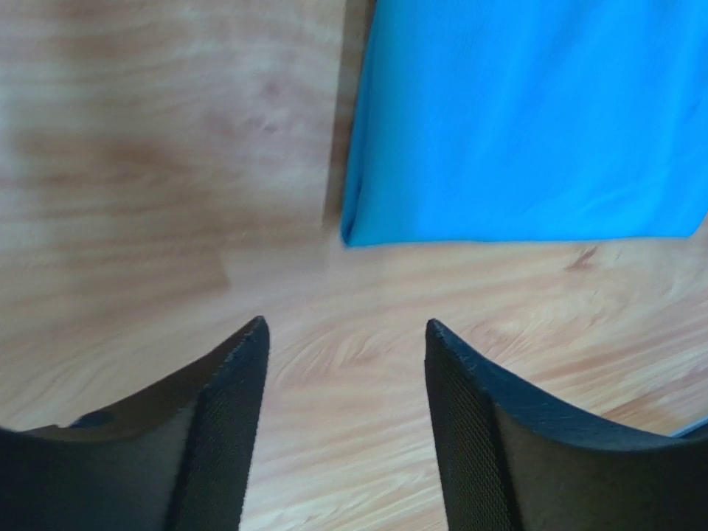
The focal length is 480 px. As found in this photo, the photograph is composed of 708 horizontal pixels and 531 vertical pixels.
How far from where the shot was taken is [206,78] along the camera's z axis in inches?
5.21

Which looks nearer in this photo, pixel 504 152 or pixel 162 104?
pixel 162 104

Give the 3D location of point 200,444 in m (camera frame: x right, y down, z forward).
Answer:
(-0.027, 0.031, 0.082)

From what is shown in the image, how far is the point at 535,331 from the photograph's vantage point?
0.870 ft

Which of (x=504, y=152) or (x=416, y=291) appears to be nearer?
(x=504, y=152)

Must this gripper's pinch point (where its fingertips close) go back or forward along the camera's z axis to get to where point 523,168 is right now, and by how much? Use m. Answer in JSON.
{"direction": "forward", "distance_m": 0.031}

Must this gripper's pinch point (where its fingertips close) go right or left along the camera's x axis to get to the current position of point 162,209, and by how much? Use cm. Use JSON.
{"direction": "left", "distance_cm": 5.4}

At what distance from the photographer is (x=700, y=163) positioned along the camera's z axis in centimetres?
23.1

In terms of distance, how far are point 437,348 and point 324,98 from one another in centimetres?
8.5

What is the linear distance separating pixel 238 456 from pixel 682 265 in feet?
1.075

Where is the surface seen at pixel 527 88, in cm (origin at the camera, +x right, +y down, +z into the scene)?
(6.0, -6.2, 16.7)

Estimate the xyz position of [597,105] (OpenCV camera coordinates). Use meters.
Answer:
(0.093, -0.061, 0.184)

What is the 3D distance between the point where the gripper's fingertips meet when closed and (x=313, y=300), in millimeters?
36

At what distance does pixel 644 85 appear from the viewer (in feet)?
0.626

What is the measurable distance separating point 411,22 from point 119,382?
0.478 feet

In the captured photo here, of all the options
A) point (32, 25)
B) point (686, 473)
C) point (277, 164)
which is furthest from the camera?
point (277, 164)

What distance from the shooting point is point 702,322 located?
1.233 feet

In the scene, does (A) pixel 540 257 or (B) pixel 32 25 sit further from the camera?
(A) pixel 540 257

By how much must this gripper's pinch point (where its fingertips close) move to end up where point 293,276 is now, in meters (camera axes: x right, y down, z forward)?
(-0.019, -0.016, 0.024)

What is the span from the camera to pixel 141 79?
4.91 inches

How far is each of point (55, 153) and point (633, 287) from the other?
31.2 centimetres

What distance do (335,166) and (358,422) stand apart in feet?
0.405

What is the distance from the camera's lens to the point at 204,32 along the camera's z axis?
12.7 centimetres

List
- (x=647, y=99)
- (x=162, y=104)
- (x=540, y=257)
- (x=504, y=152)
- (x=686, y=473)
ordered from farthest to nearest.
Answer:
(x=540, y=257)
(x=647, y=99)
(x=504, y=152)
(x=162, y=104)
(x=686, y=473)

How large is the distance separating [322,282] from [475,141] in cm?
7.4

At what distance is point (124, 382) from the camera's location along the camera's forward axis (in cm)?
15.7

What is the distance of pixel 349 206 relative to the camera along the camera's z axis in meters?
0.166
